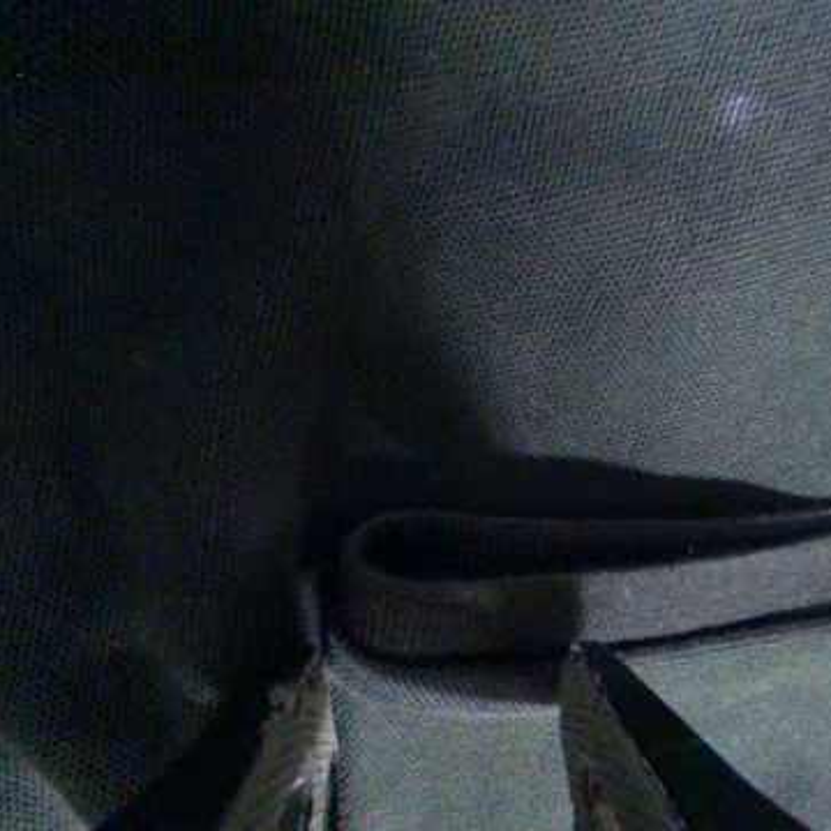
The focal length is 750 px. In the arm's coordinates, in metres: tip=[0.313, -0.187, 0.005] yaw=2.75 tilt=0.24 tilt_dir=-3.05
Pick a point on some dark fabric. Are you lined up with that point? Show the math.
Dark fabric: pixel (192, 278)
Going straight down, the gripper lands at: (435, 669)
Error right in the image ≈ -0.026 m
Error up in the image ≈ 0.050 m
Image right, in the arm's axes = (cos(yaw), sin(yaw)) = (cos(2.75), sin(2.75)) = (-0.924, 0.382)
Image up, in the arm's axes = (-sin(yaw), cos(yaw)) = (-0.382, -0.924)
Move = error right · image right + error up · image up = -0.026 · (-0.924, 0.382) + 0.050 · (-0.382, -0.924) = (0.005, -0.056) m
New position = tip + move = (0.313, -0.187) + (0.005, -0.056) = (0.318, -0.243) m
Length of the move = √(0.005² + (-0.056)²) = 0.056 m
Lined up (within 0.02 m)? 0.056 ≥ 0.02, so no
